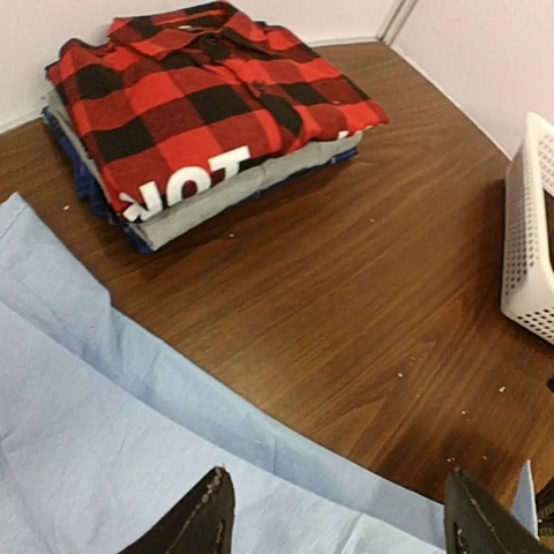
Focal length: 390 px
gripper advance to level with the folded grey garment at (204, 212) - 20.8 centimetres.
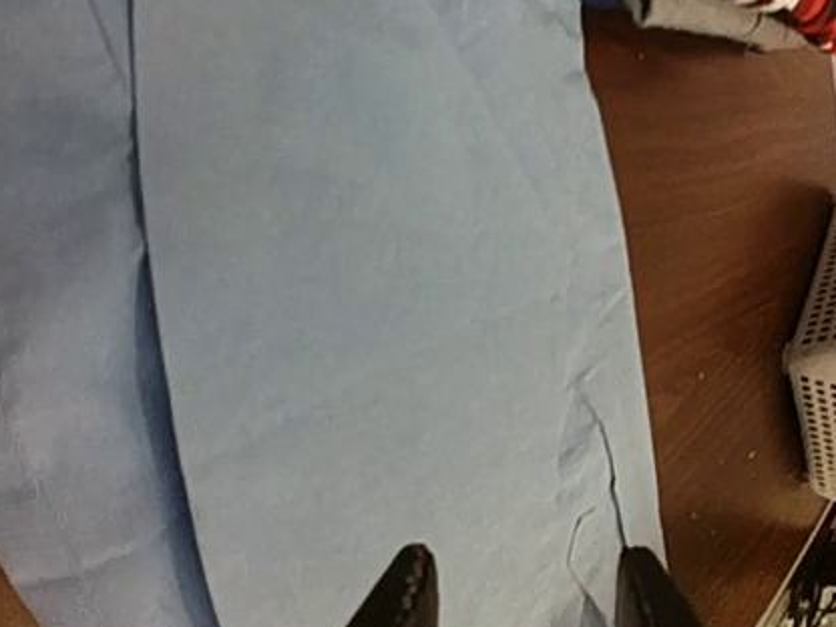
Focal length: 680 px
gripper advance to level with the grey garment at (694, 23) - 24.0 centimetres.
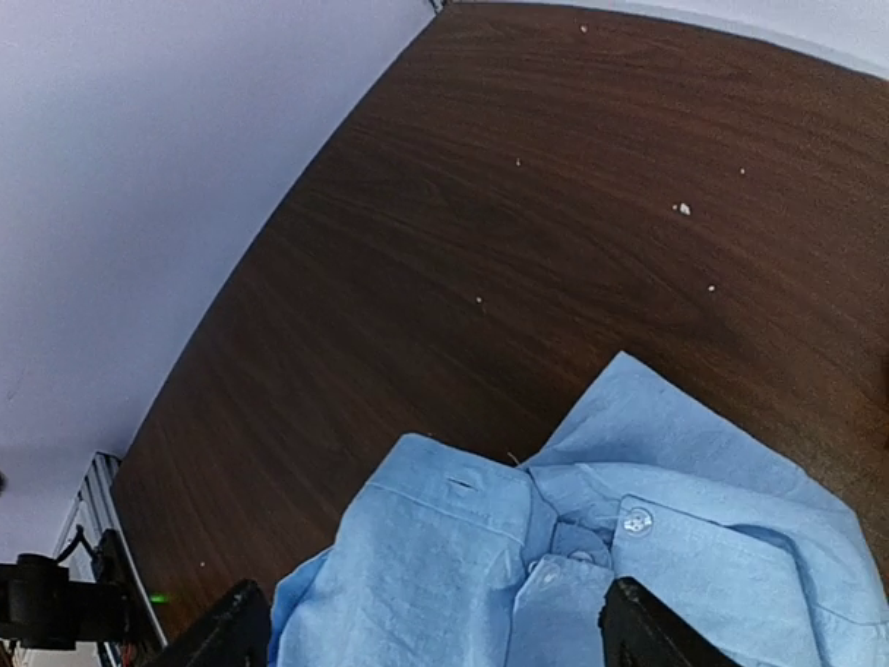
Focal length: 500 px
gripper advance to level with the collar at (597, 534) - 8.3 centimetres.
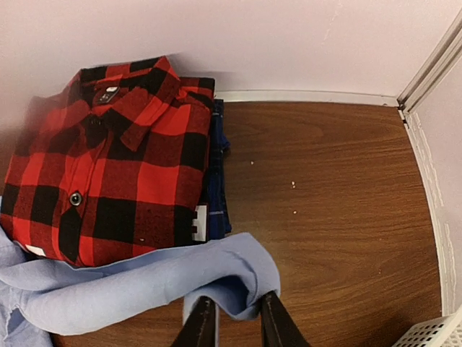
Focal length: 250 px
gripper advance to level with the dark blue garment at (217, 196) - 16.6 centimetres.
